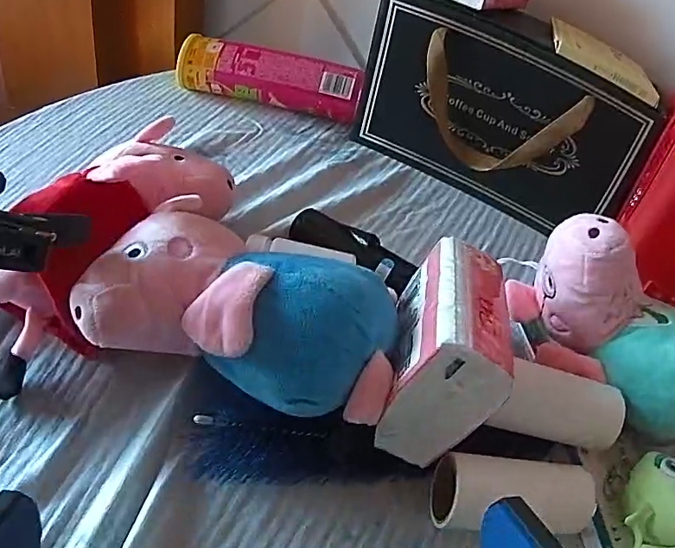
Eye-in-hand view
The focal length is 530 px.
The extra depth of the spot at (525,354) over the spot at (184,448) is 61 mm.
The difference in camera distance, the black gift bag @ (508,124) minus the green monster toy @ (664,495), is 203 mm.
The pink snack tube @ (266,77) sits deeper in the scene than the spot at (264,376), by 279 mm.
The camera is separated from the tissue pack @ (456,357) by 256 mm.
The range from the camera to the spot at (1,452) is 262 mm.
